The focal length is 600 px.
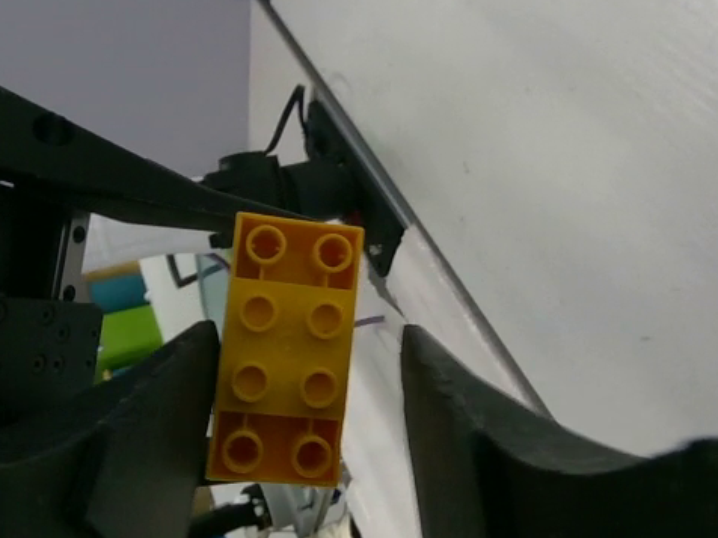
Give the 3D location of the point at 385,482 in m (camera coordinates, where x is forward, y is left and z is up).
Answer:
(0.758, -0.033, -0.271)

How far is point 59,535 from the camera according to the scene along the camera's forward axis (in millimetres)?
60

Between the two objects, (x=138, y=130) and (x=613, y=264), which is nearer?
(x=613, y=264)

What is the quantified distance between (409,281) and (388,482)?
0.334m

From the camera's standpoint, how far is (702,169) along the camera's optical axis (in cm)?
25.7

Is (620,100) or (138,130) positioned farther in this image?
(138,130)

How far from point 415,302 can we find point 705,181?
0.982 ft

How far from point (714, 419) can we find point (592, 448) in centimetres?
26.1

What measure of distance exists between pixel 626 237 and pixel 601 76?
0.266 feet

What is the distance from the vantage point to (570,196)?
331 millimetres

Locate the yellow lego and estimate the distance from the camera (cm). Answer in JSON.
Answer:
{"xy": [285, 351], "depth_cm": 13.8}

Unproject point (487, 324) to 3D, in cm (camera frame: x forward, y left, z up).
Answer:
(44.8, -9.6, -4.1)

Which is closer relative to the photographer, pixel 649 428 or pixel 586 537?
pixel 586 537

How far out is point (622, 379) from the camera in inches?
13.14

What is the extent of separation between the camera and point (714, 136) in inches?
9.78

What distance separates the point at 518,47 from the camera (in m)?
0.337

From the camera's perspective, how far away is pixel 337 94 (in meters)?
0.583

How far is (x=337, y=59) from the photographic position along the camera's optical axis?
1.845 ft
